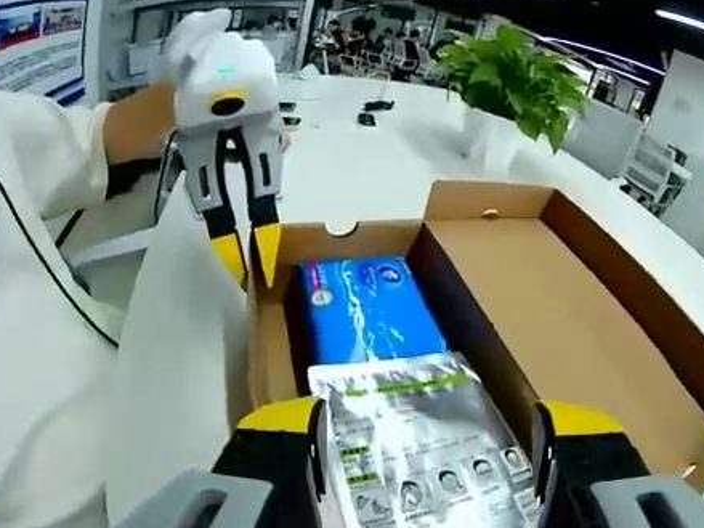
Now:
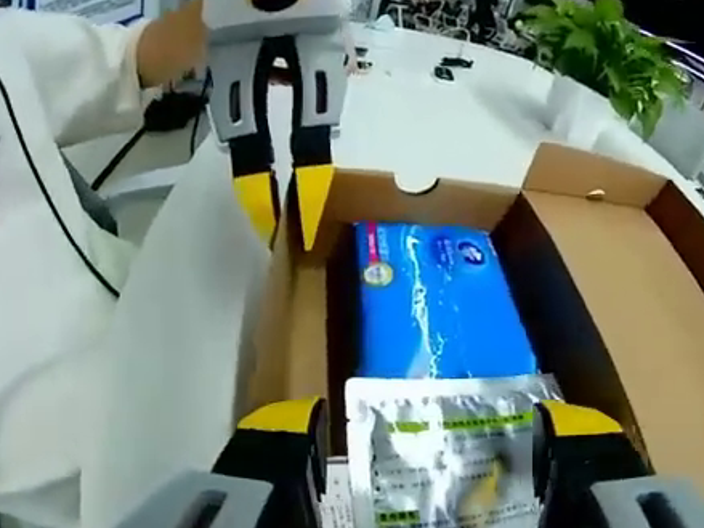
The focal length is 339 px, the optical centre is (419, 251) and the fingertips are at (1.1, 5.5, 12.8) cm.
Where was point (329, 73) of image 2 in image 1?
[269, 153]
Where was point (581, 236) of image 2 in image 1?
[478, 251]
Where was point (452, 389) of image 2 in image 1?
[382, 367]
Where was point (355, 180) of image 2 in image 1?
[297, 232]
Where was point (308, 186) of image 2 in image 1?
[264, 242]
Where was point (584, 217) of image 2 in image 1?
[482, 234]
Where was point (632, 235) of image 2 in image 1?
[527, 242]
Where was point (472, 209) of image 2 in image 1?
[387, 241]
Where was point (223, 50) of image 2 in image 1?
[190, 142]
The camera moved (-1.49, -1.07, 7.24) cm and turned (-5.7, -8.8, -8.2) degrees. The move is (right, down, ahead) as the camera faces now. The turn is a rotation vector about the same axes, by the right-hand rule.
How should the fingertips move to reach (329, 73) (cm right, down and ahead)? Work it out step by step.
Same point in image 1: (269, 153)
Lens distortion: too large to triangulate
Depth ~ 16.2 cm
Right of the camera ~ -4.9 cm
Down from the camera ~ -9.7 cm
Offset = (right, down, depth) - fingertips = (-4.9, -9.7, 16.2) - (1.1, 5.5, 12.8) = (-6.0, -15.2, 3.4) cm
Would the fingertips close on that exact spot? no
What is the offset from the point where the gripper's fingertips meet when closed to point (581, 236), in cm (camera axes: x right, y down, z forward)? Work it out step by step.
Same point in image 1: (478, 251)
Lens distortion: too large to triangulate
Depth ~ 20.5 cm
Right of the camera ~ 10.7 cm
Down from the camera ~ -0.9 cm
Offset = (right, down, depth) - fingertips = (10.7, -0.9, 20.5) - (1.1, 5.5, 12.8) = (9.6, -6.4, 7.7) cm
Would the fingertips close on that exact spot? no
